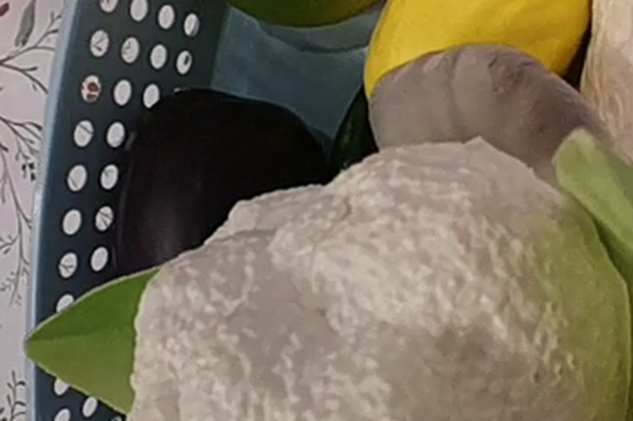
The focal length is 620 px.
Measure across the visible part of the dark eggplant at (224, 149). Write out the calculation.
True span ≈ 6.2 cm
Opposite edges: (120, 203), (295, 114)
Span in pixels = sqrt((295 - 120)^2 + (203 - 114)^2) = 196 px
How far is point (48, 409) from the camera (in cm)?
19.9
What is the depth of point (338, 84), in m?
0.22
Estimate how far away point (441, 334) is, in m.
0.08
